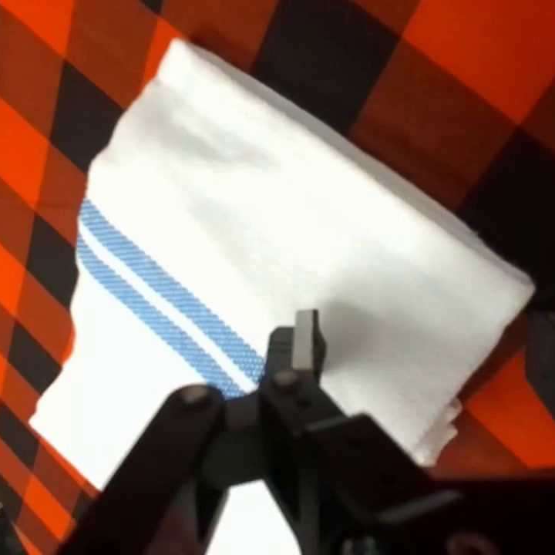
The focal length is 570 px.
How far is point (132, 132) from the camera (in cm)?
18.7
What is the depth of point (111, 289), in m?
0.212
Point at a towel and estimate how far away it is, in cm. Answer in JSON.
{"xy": [250, 224], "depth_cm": 17.9}
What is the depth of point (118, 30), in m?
0.209
